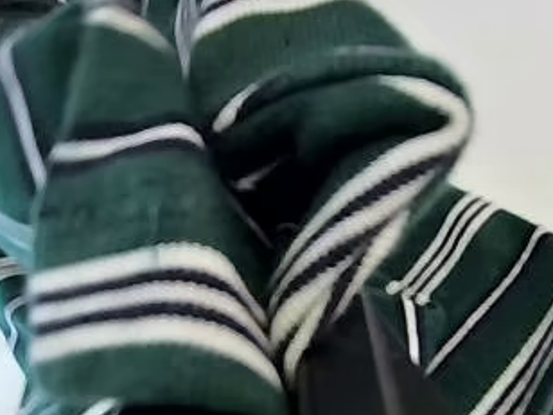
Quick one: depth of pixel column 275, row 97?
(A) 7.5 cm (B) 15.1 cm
(A) 7.5 cm

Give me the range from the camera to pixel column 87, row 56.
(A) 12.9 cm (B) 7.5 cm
(B) 7.5 cm

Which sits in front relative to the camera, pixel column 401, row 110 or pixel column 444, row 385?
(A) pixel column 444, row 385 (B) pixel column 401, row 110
(B) pixel column 401, row 110

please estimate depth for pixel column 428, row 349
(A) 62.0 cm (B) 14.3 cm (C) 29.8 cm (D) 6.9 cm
(B) 14.3 cm

